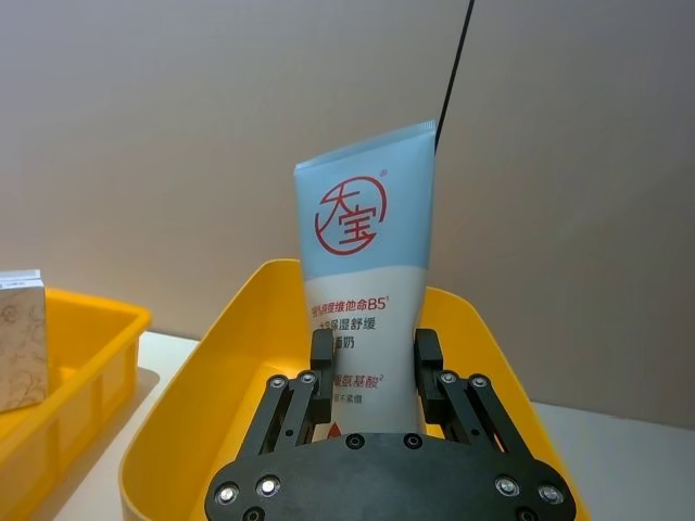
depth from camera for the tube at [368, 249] 16.1 cm.
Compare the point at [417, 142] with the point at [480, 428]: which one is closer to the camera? The point at [480, 428].
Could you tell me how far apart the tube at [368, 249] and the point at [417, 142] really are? 4.6 cm.
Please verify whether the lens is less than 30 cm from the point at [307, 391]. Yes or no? Yes.
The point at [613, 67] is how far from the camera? 37.0 cm.
